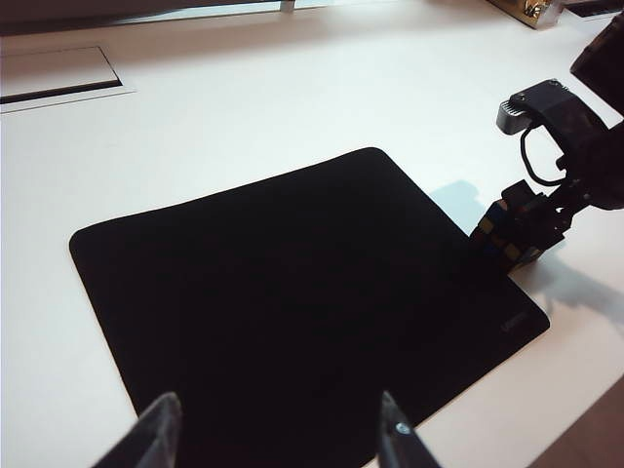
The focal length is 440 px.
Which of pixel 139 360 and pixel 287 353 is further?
pixel 287 353

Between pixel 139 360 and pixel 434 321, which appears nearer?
pixel 139 360

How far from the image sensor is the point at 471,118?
660 mm

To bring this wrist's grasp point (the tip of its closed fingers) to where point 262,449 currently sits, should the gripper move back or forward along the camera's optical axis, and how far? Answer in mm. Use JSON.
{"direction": "forward", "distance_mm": 219}

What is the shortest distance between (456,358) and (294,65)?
47.1 cm

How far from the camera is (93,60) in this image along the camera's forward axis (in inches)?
22.16

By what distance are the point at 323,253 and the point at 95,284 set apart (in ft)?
0.665

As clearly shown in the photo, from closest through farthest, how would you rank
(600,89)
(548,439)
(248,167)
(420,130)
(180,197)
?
1. (600,89)
2. (548,439)
3. (180,197)
4. (248,167)
5. (420,130)

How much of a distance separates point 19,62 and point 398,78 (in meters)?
0.511

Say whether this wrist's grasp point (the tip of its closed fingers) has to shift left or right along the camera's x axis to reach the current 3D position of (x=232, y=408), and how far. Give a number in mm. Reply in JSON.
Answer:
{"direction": "left", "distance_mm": 56}

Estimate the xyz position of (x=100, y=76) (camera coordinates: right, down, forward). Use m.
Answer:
(-0.269, -0.195, 0.546)

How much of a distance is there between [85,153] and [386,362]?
36.6cm

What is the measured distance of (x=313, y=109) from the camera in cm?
59.3

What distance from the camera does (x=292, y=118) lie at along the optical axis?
1.874 feet

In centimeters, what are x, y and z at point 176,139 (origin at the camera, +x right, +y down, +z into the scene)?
(-16.2, -10.8, 50.2)

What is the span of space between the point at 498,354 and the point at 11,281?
1.372ft

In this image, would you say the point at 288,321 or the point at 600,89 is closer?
the point at 600,89

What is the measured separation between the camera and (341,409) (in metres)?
0.343

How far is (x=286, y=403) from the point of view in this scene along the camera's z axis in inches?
13.28

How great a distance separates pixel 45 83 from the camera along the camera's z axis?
1.700ft

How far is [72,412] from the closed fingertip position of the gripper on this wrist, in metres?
0.280

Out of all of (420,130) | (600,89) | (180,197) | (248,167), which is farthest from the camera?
(420,130)

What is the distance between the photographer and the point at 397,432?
8.3 centimetres

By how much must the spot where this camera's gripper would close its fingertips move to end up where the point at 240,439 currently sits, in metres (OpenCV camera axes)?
(-0.048, 0.107, 0.221)

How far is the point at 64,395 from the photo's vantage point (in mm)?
312

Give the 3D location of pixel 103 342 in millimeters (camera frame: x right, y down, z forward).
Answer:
(-166, 83, 342)

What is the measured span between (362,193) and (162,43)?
365mm
